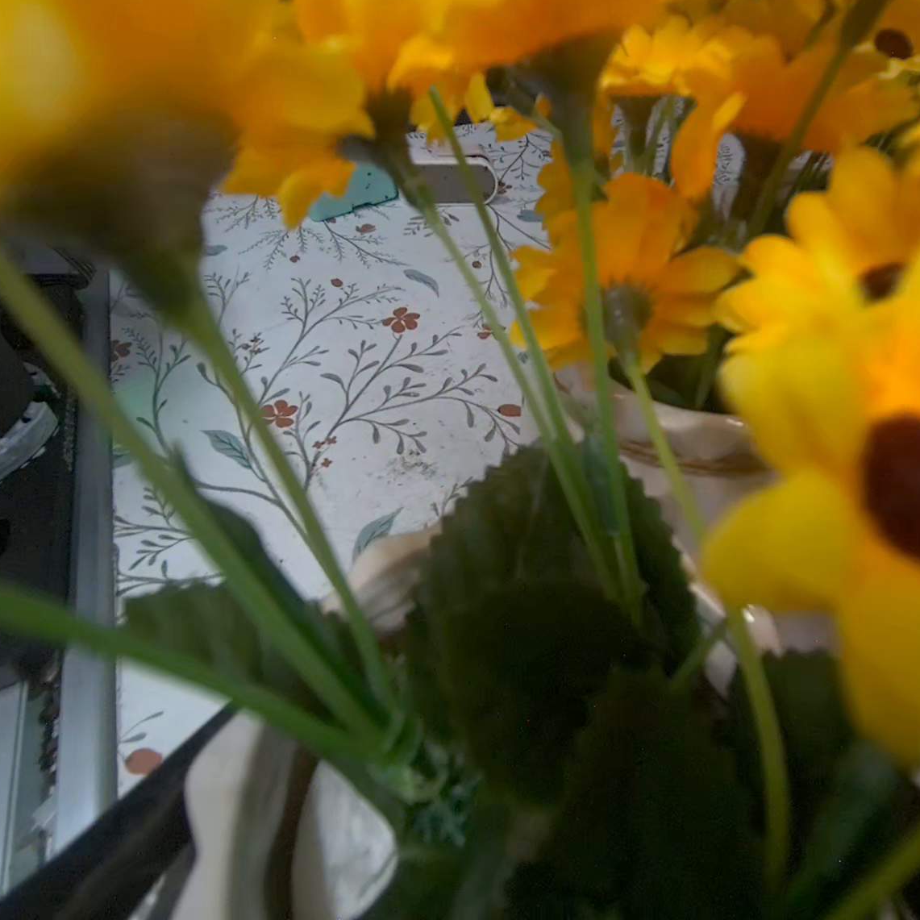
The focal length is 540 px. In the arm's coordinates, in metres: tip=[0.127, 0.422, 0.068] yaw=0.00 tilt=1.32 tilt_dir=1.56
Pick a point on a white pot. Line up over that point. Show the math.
White pot: at (335, 839)
Going straight down, the gripper lands at: (526, 842)
Gap right in the image ≈ -0.028 m
Gap up in the image ≈ -0.018 m
Image right, in the arm's axes = (cos(yaw), sin(yaw)) = (cos(0.00), sin(0.00)) = (1.000, 0.000)
Image up, in the arm's axes = (-sin(yaw), cos(yaw)) = (0.000, 1.000)
Move = gap right × image right + gap up × image up = -0.028 × (1.000, 0.000) + (-0.018) × (0.000, 1.000) = (-0.028, -0.018) m
New position = tip + move = (0.127, 0.422) + (-0.028, -0.018) = (0.099, 0.404) m
Length of the move = √((-0.028)² + (-0.018)²) = 0.033 m
Already lined up (within 0.02 m)? 0.033 ≥ 0.02, so no
